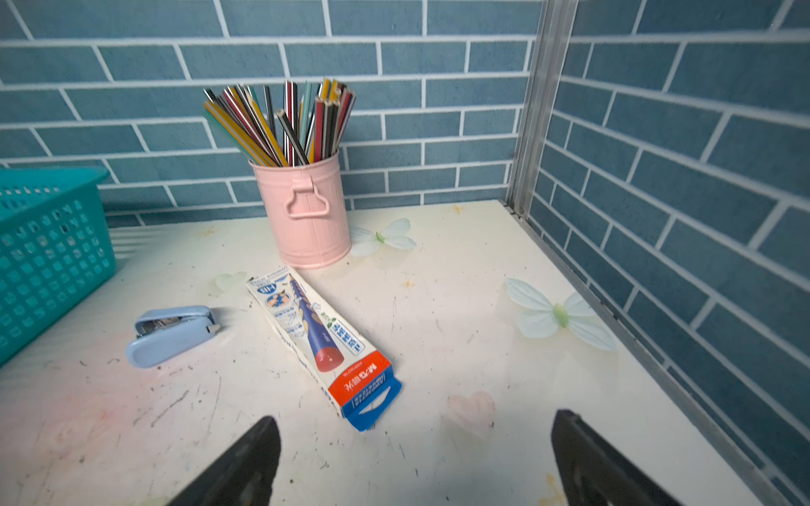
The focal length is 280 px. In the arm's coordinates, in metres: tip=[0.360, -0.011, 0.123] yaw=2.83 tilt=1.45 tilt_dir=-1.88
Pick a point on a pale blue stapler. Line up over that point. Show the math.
Pale blue stapler: at (171, 333)
Going straight down, the gripper lands: below the image
Gap right in the image: about -0.203 m
Gap up in the image: about 0.122 m
Image right, in the arm's axes = (cos(yaw), sin(yaw)) = (cos(2.83), sin(2.83)) = (-0.952, 0.307)
Image up, in the arm's axes = (-sin(yaw), cos(yaw)) = (-0.307, -0.952)
Move = gap right * image right + gap up * image up = -0.203 * (-0.952, 0.307) + 0.122 * (-0.307, -0.952) = (0.156, -0.178) m
Target = tip + move = (0.360, -0.011) + (0.156, -0.178) = (0.516, -0.189) m
Distance to move = sqrt(0.156^2 + (-0.178)^2) = 0.237 m
Lined up to begin with (within 0.02 m)? 0.237 >= 0.02, so no
